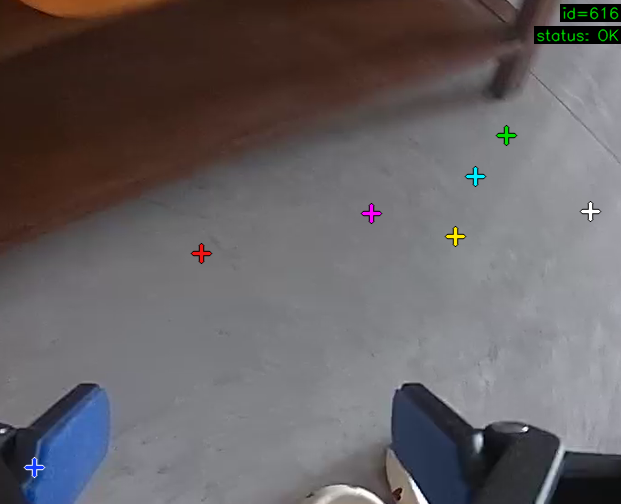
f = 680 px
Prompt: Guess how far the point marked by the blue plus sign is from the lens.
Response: 0.094 m.

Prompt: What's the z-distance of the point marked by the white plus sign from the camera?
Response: 0.706 m.

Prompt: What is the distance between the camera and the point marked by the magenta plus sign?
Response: 0.670 m.

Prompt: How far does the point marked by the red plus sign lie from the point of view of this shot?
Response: 0.623 m.

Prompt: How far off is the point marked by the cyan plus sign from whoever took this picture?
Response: 0.712 m.

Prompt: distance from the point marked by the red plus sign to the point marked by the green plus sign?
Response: 0.380 m.

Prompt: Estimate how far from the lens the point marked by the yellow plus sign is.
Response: 0.666 m.

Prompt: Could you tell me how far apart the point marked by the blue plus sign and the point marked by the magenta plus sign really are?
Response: 0.589 m.

